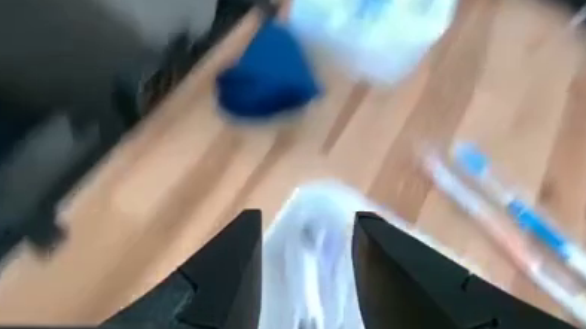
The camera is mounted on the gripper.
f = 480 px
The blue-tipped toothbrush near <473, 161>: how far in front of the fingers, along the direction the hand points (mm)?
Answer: 311 millimetres.
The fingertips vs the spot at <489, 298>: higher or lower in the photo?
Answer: Higher.
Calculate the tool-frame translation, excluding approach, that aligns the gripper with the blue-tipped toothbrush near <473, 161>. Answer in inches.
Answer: Right 7.1 inches and down 4.4 inches.
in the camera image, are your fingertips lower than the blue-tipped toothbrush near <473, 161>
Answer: Yes.
